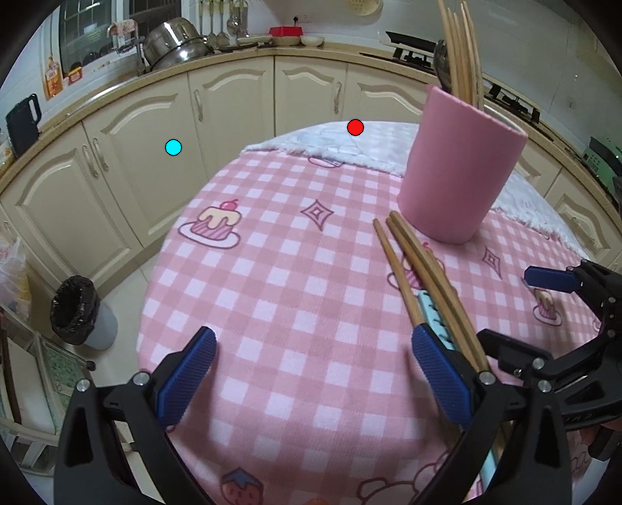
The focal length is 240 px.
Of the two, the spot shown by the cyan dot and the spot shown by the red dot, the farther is the spot shown by the cyan dot.
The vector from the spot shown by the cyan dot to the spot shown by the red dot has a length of 81.8 centimeters.
